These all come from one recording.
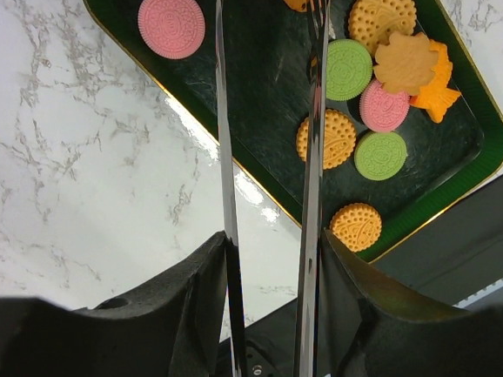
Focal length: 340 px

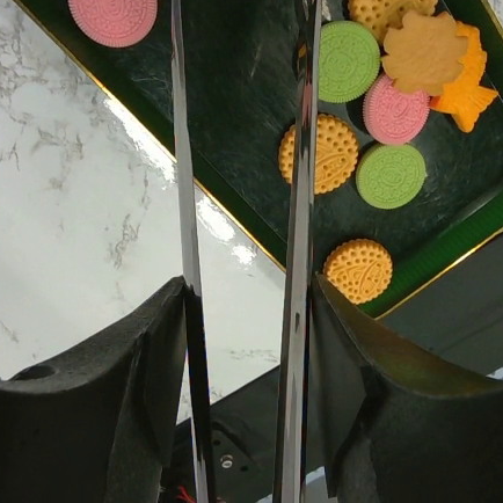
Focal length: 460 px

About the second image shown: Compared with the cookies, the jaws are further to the left in the image.
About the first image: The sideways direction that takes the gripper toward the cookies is right.
